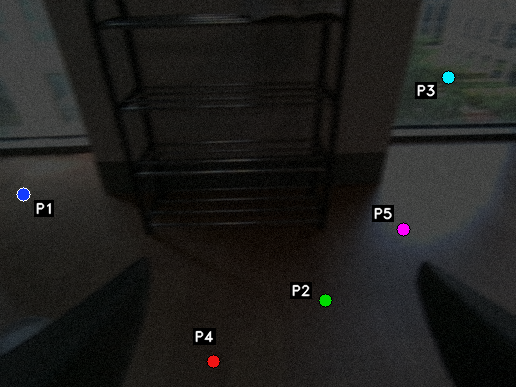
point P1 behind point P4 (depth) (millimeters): 464
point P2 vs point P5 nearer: point P2
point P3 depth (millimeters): 1274
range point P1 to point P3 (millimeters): 1629
